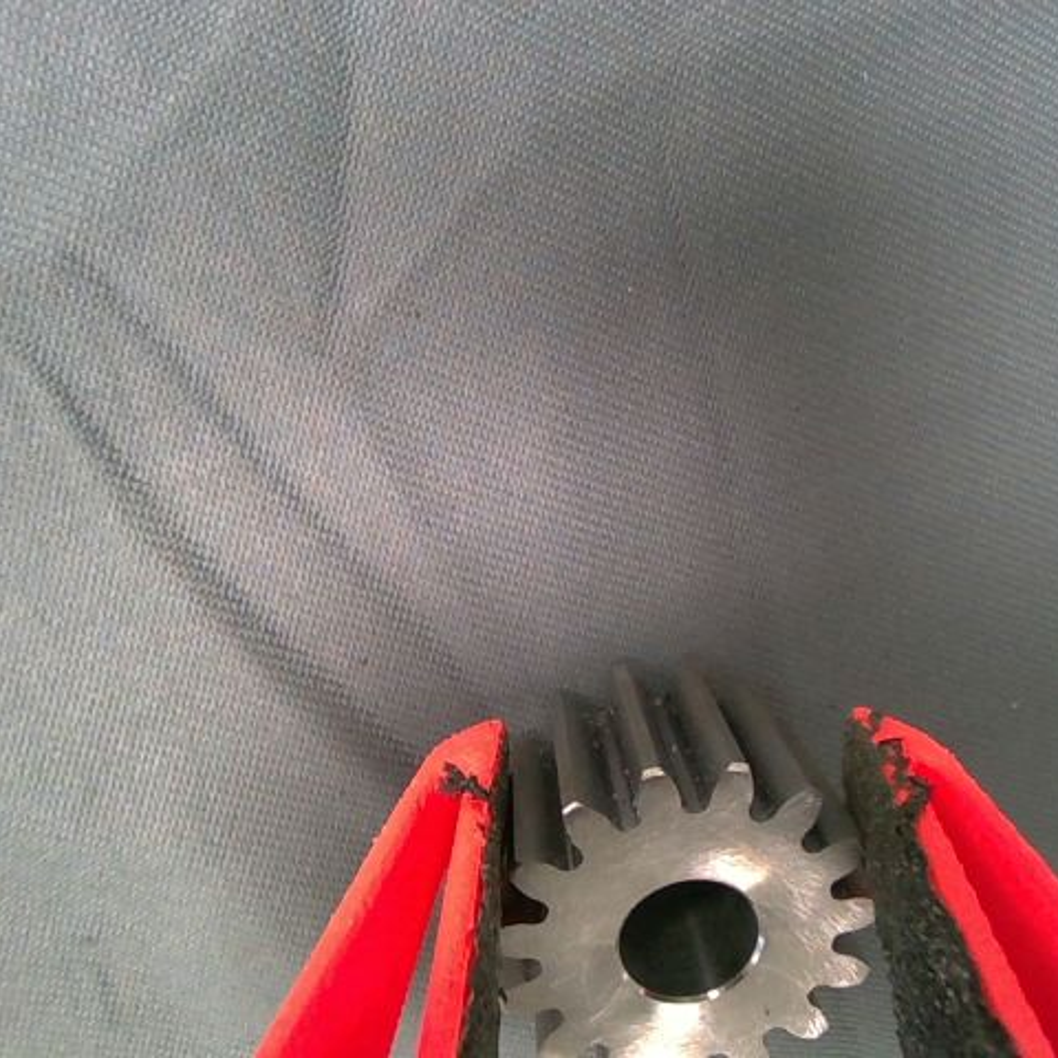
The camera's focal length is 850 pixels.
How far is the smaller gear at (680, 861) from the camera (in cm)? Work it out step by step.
Real span ≈ 3.4 cm
Edge pixels: (516, 861), (858, 861)
Span in the image = 858 − 516 = 342 px
Distance = focal length × real span ÷ span in the image = 850 × 3.4 ÷ 342 = 8.5 cm
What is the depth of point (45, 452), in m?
0.092
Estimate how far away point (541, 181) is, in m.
0.093
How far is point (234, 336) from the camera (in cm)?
9.2
